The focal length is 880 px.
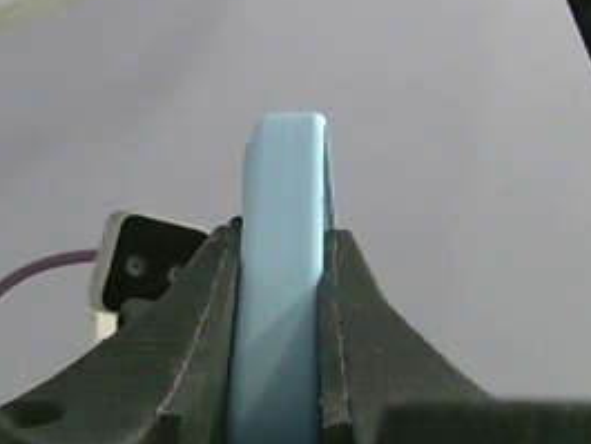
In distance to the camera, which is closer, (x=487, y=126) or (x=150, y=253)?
(x=150, y=253)

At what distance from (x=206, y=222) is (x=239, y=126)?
0.303 ft

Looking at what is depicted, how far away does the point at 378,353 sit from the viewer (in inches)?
3.59

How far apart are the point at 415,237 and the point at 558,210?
0.161 metres

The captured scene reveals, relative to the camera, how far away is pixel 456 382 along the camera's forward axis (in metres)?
0.084

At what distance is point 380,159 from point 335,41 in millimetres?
121

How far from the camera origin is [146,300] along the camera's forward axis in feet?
1.195

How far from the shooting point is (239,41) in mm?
798

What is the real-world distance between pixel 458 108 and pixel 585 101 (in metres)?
0.147

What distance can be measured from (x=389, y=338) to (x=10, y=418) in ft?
0.131

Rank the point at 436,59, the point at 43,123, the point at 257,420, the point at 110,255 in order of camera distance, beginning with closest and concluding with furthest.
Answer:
the point at 257,420 → the point at 110,255 → the point at 43,123 → the point at 436,59

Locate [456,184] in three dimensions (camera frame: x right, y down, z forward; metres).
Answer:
(0.159, -0.038, 0.862)

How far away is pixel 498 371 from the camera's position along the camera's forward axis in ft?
2.899

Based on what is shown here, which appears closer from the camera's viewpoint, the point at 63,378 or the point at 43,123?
the point at 63,378

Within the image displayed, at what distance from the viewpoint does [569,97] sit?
89.2 cm

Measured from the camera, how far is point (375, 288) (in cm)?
11.4

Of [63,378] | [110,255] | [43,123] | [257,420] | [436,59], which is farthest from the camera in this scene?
[436,59]

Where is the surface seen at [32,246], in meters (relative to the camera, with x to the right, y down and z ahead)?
(-0.224, 0.020, 0.760)

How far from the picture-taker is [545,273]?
0.892 meters

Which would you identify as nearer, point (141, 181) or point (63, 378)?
point (63, 378)

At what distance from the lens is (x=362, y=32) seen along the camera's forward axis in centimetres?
82.9

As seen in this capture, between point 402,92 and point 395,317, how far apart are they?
29.88 inches

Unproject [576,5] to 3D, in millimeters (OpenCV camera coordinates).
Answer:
(926, -711, 2794)
